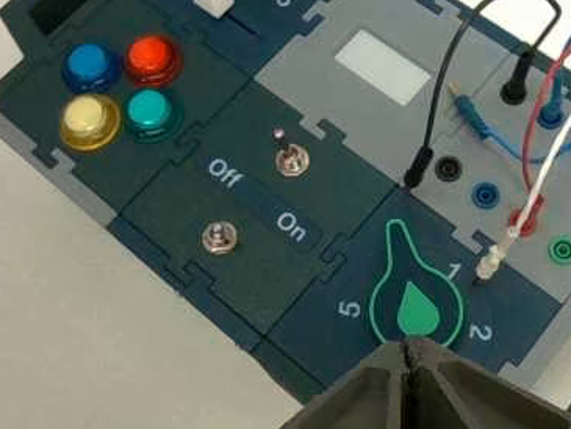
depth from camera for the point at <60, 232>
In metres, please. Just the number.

0.441

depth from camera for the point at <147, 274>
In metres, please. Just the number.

0.422

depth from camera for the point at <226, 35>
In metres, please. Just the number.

0.375

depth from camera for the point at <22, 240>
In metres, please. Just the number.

0.443

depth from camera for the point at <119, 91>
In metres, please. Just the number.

0.371

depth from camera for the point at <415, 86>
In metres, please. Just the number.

0.349

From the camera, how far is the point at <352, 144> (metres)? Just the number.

0.341

